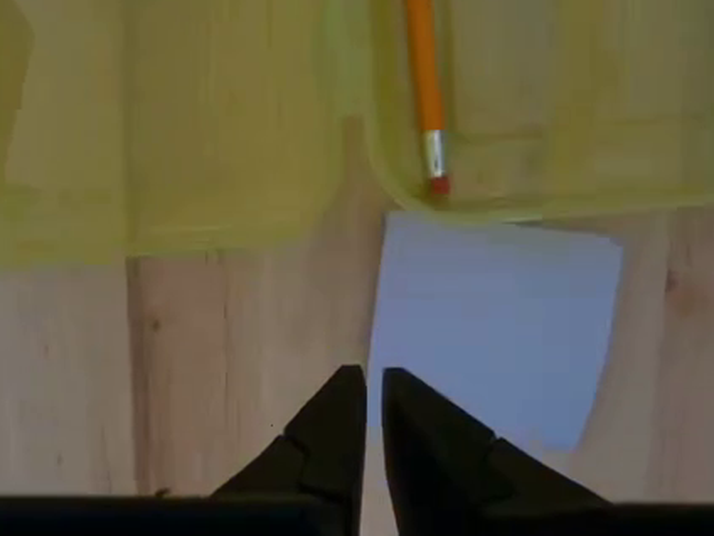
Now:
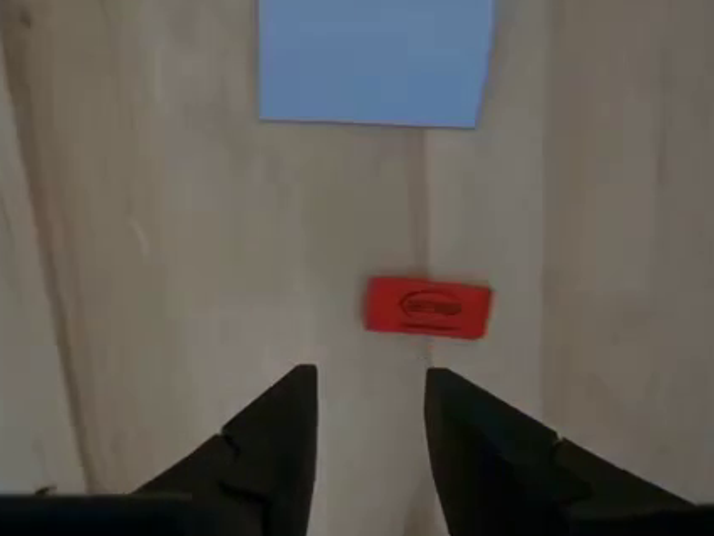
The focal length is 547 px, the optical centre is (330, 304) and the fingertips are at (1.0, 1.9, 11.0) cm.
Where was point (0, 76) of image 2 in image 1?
[127, 364]
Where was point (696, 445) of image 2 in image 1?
out of view
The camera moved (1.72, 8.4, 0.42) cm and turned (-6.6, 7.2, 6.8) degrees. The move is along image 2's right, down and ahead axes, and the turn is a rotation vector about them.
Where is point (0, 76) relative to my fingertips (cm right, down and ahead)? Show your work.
Match in image 1: (127, 364)
Lens distortion: small
Corrected for the turn = (127, 364) rotated by (6.6, -7.2, -6.8) degrees = (52, 331)
Shift in y = 331 − 76 = 255 px
Pixels from centre = 331 − 304 = 27 px
Depth = (focal length × move down − pixels from centre × move ahead) / shift = (547 × 8.4 − 27 × 0.42) / 255 = (4594.8 − 11.34) / 255 = 4583.46 / 255 = 18.0 cm
Right of the camera ≈ -11.0 cm
Down from the camera ≈ -7.6 cm
From the fingertips = (right, down, depth) − fingertips = (-11.0, -7.6, 18.0) − (1.0, 1.9, 11.0) = (-12.0, -9.5, 7.0) cm
Is that point where the fingertips would close? no
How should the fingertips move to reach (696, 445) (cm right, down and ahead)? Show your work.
Match in image 1: out of view, so can't triangulate
Estimated depth ≈ 23.9 cm
Right of the camera ≈ 16.2 cm
Down from the camera ≈ 6.3 cm
From the fingertips = (right, down, depth) − fingertips = (16.2, 6.3, 23.9) − (1.0, 1.9, 11.0) = (15.2, 4.4, 12.9) cm
Is that point where the fingertips would close? no
